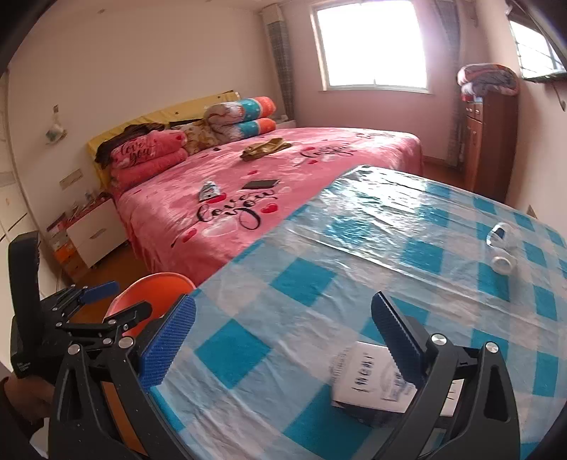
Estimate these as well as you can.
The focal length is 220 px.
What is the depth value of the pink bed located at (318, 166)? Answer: 84.8cm.
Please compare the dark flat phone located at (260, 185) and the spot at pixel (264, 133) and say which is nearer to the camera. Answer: The dark flat phone located at (260, 185).
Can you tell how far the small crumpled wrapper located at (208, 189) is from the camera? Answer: 83.2cm.
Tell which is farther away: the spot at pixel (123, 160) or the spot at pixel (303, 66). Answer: The spot at pixel (303, 66).
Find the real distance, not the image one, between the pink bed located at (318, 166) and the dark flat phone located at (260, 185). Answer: 24.8cm.
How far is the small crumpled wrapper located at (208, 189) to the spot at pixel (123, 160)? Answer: 99.1cm.
